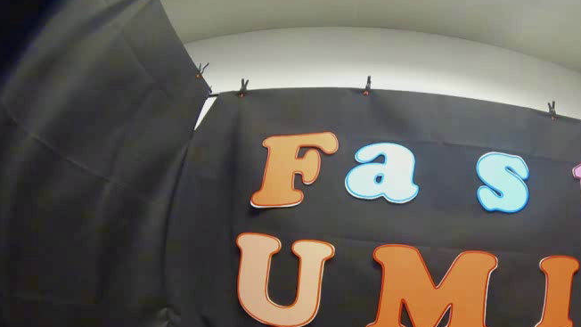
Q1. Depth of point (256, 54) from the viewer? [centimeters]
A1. About 297.8 centimeters.

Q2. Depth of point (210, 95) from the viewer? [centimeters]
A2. About 137.0 centimeters.

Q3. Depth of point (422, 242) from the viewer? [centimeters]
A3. About 66.4 centimeters.

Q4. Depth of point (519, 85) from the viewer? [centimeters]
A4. About 195.7 centimeters.

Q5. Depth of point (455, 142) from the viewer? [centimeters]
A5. About 85.4 centimeters.

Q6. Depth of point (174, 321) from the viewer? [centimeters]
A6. About 71.0 centimeters.

